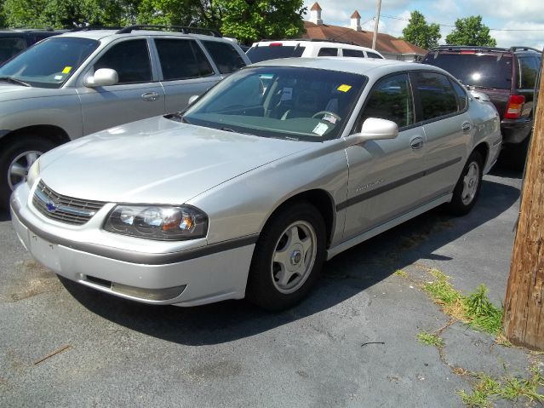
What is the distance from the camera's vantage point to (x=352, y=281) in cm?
418

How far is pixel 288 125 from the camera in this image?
13.2ft

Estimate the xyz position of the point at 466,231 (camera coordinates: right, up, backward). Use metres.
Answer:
(1.97, -0.28, -5.57)

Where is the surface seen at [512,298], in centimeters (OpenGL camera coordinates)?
(146, -58, -334)

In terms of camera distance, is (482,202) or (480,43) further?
(480,43)

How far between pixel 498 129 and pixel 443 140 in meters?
1.64

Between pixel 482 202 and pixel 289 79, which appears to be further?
pixel 482 202

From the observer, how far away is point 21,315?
3.41 m

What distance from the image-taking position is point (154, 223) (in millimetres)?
2924

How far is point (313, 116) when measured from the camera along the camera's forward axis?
4.07 m

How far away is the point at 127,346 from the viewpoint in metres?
3.14

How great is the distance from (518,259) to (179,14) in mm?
28945

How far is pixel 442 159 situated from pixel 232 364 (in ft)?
9.63

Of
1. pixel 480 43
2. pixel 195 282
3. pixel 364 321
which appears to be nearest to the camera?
pixel 195 282

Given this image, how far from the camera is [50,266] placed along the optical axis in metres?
3.20

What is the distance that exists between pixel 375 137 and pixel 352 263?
1.16 meters

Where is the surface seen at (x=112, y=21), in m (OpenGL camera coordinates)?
(-8.98, 10.27, -30.94)

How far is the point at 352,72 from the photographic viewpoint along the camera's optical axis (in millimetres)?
4339

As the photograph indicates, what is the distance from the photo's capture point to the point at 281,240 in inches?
139

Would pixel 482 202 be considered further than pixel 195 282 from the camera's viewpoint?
Yes

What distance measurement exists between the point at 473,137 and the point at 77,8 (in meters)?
28.7

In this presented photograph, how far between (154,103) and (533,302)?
447cm

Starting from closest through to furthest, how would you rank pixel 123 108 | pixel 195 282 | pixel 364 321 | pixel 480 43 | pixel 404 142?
pixel 195 282 → pixel 364 321 → pixel 404 142 → pixel 123 108 → pixel 480 43
